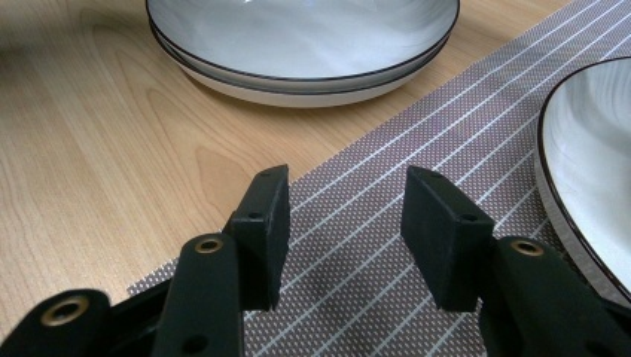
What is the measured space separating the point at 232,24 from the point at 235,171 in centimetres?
11.5

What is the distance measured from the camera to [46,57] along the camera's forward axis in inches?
8.15

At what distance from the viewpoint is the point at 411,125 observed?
0.587ft

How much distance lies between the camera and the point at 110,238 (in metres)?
0.137

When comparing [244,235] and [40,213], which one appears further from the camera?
[40,213]

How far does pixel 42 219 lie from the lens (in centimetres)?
14.1

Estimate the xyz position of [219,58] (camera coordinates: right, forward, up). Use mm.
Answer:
(-56, 190, 70)

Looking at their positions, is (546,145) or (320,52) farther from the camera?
(320,52)

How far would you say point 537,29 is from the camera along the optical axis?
0.785 ft

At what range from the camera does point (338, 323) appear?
120mm

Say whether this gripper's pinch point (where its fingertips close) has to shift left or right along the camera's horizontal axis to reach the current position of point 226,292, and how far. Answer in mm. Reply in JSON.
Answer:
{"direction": "left", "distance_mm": 24}

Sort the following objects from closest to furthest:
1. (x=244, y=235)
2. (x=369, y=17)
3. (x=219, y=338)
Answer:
(x=219, y=338)
(x=244, y=235)
(x=369, y=17)

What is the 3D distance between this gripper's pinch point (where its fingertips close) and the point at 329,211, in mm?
35

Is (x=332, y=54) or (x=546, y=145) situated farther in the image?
(x=332, y=54)

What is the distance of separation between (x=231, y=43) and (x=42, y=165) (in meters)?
0.122

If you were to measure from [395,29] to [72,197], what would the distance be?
205mm

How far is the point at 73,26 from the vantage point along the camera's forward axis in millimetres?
228

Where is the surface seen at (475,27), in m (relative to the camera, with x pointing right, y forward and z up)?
(0.119, 0.239, 0.112)

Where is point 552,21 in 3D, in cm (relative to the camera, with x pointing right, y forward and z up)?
(18.3, 24.6, 12.0)

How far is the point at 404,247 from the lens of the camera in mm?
137

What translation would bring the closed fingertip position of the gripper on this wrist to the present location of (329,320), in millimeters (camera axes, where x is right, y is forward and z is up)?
(-3, 8, -47)

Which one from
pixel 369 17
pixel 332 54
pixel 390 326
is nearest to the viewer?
pixel 390 326

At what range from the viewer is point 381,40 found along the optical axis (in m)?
0.204

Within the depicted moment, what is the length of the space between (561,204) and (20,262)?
20.9 cm

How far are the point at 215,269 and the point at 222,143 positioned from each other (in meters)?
0.117

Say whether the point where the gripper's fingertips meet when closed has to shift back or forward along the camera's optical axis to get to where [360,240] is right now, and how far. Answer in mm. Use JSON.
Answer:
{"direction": "forward", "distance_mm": 26}

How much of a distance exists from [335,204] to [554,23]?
0.781 feet
